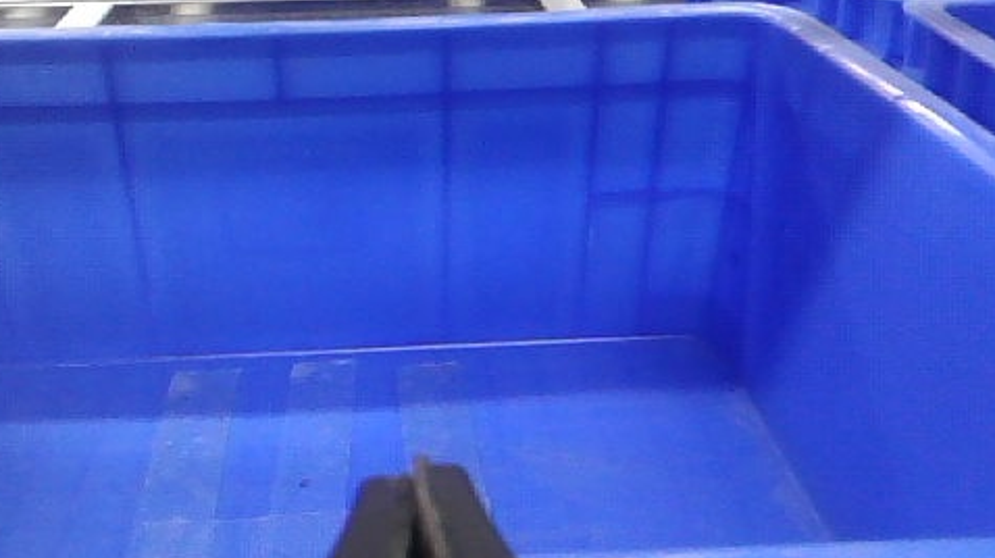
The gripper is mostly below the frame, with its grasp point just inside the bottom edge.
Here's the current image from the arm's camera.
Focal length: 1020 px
Whether the empty blue box near (x=363, y=419) is to the gripper's right. Reply YES or NO. Answer: NO
If the gripper moves 40 centimetres in the direction it points, is it still short of the empty blue box near (x=363, y=419), or not? Reply YES or NO. Answer: NO
